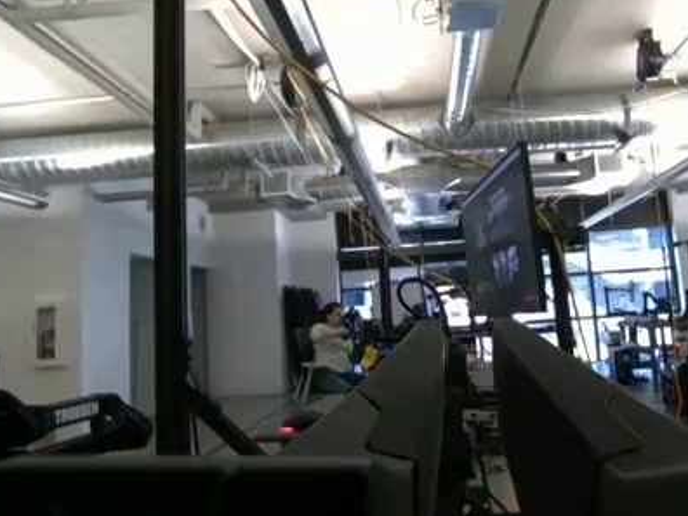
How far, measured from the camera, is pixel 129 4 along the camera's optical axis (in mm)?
2526

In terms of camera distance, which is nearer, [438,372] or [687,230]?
[438,372]

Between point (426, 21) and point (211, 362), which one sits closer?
point (426, 21)

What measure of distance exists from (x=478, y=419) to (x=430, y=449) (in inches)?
23.19

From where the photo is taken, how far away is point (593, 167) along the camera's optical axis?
4.396 meters

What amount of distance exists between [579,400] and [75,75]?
3.841 metres

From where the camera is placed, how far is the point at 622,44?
316.5 cm

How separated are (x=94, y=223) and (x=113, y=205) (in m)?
0.281

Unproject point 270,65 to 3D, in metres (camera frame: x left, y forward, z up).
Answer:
(0.414, 3.317, 1.117)

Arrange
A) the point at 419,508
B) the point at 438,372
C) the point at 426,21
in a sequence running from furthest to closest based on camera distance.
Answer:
the point at 426,21 > the point at 438,372 > the point at 419,508

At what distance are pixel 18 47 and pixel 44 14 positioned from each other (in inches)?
27.65

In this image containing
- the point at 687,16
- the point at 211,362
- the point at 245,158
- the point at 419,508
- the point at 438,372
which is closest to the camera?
the point at 419,508

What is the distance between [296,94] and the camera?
3.538 m

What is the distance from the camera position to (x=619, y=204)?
14.794 feet

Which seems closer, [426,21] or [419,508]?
[419,508]

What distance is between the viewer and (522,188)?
1201 mm

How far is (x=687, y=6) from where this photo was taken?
2790mm

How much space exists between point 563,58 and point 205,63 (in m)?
2.156

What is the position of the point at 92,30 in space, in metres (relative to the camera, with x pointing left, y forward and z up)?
(1.245, 2.983, 1.147)

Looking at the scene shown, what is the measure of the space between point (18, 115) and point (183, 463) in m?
4.423

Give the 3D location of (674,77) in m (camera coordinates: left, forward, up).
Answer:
(-2.203, 3.459, 1.205)

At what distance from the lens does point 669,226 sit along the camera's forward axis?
14.876ft

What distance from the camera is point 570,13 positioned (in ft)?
9.486
